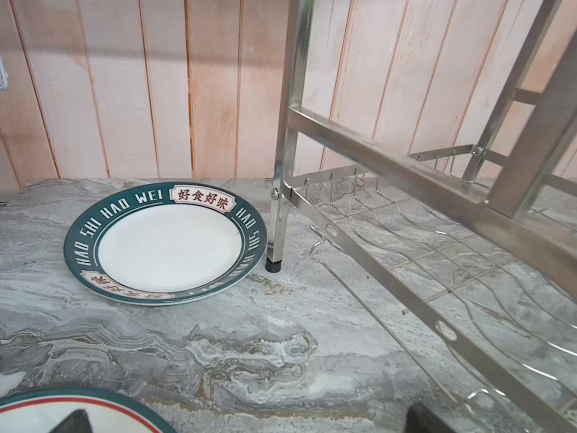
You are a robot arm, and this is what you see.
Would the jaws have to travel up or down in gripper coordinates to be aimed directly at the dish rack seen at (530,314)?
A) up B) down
B
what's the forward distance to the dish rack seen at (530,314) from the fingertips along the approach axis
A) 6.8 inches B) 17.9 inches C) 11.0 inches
A
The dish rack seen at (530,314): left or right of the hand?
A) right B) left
A
